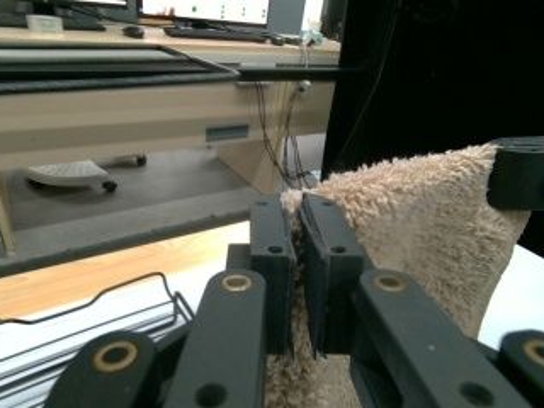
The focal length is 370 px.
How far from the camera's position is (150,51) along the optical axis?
1238 millimetres

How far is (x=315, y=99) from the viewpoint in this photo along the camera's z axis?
1.756 metres

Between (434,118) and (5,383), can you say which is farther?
(434,118)

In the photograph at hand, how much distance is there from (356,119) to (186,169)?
101.0 centimetres

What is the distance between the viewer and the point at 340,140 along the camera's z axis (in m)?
1.600

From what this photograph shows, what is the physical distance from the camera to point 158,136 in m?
1.439

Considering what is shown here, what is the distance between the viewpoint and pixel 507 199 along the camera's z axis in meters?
0.142

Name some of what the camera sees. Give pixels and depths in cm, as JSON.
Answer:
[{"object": "towel", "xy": [403, 221], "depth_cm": 11.8}]

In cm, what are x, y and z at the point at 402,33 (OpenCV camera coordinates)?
(48.4, -63.9, 139.8)

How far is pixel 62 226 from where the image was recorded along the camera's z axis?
1.461 meters

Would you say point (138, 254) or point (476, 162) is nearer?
point (476, 162)

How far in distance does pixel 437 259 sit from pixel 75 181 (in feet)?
5.798

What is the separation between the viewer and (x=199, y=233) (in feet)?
1.806

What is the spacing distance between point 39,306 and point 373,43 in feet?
4.604

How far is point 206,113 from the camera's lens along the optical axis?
1.505 metres

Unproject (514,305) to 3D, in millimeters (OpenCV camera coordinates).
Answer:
(305, 128, 478)

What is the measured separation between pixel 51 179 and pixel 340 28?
179.1 centimetres

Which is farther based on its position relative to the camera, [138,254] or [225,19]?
[225,19]
